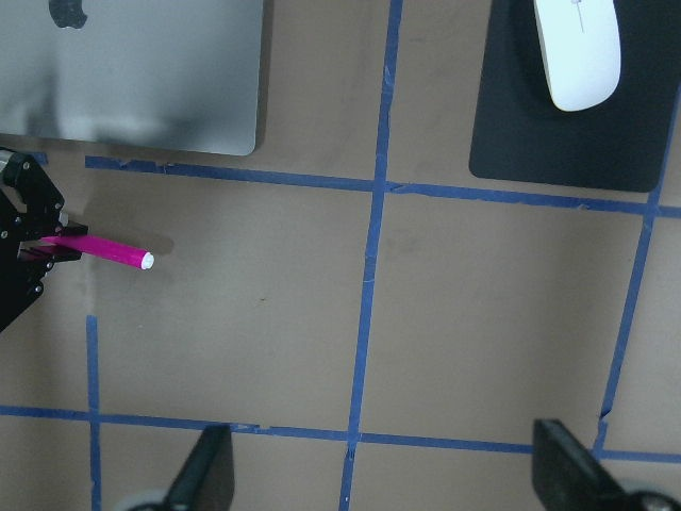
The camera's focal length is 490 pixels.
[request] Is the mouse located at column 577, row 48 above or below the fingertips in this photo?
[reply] Above.
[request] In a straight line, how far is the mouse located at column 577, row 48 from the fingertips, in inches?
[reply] Approximately 13.8 inches.
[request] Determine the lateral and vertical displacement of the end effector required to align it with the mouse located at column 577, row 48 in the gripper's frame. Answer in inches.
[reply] Right by 6.6 inches / up by 7.5 inches.
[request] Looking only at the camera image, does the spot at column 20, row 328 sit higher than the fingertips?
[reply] Yes.
